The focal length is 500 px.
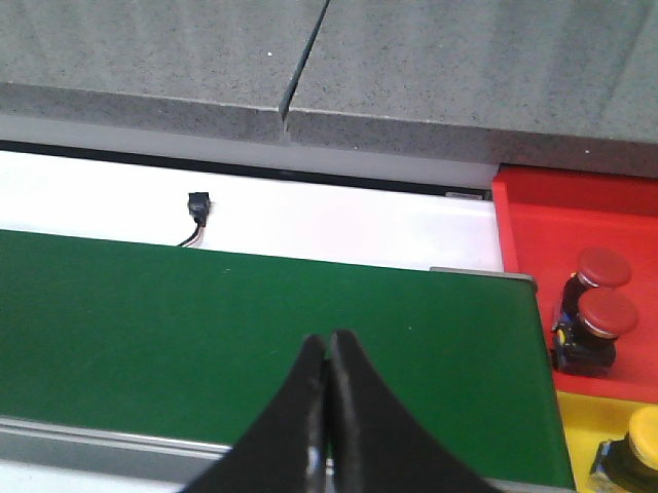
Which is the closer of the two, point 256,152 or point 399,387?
point 399,387

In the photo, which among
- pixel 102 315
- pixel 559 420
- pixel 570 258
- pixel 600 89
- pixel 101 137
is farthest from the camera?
pixel 101 137

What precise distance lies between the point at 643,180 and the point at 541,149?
111 mm

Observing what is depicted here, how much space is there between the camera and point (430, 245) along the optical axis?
49.6cm

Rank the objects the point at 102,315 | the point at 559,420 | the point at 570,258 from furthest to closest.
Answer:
the point at 570,258 > the point at 102,315 > the point at 559,420

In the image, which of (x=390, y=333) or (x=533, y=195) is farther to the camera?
(x=533, y=195)

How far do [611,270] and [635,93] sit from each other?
0.245 m

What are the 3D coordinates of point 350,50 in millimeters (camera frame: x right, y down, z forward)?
(27, -209, 578)

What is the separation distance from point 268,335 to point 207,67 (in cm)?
33.1

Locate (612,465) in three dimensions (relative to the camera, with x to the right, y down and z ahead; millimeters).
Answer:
(178, 144, 317)

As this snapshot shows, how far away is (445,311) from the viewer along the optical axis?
0.356 meters

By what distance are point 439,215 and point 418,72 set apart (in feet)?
0.512

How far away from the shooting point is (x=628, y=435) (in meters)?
0.301

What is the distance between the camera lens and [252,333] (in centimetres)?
34.1

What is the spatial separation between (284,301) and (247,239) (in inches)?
6.03

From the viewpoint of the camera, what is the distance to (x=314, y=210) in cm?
53.0

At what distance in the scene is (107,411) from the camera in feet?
0.990

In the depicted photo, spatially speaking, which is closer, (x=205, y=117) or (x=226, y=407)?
(x=226, y=407)

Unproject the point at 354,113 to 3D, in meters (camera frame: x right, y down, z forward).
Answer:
(0.027, -0.117, 0.488)

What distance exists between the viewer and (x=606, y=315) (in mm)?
345

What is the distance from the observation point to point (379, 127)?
491mm

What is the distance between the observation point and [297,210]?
53.0 cm

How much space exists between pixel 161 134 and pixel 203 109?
0.078m
